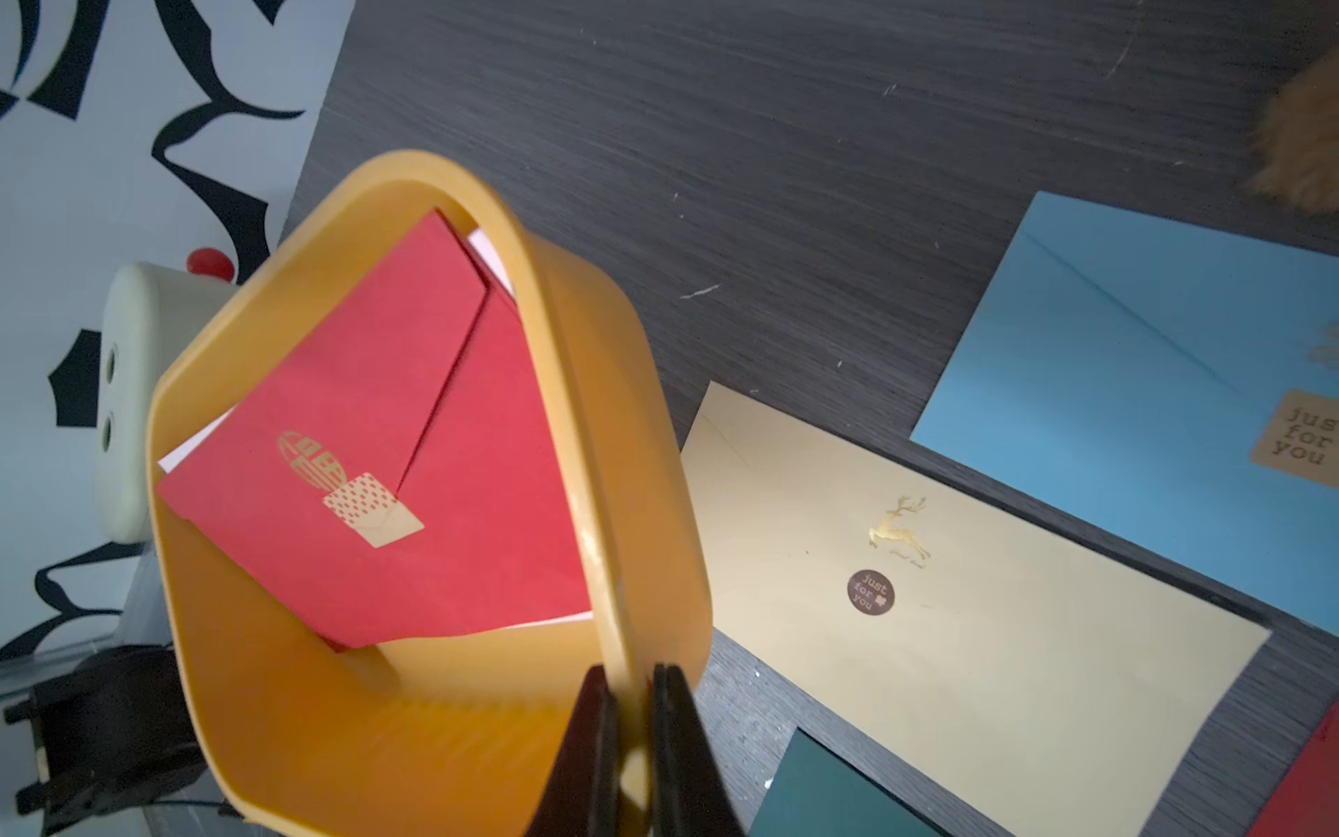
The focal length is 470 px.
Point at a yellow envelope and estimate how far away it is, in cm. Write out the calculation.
Location: (1039, 672)
Opposite edges: (883, 746), (990, 506)
Span in pixels = √((990 - 883)² + (746 - 506)²) = 263 px
Real span ≈ 11.1 cm
Distance = focal length · real span / span in pixels = 470 · 11.1 / 263 = 19.8 cm
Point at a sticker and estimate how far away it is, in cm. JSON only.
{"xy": [867, 588], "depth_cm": 21.9}
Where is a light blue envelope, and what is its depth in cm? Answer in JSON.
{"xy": [1146, 333], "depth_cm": 18.0}
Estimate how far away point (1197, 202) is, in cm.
17.5
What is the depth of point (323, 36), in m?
0.468
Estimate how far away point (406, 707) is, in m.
0.189
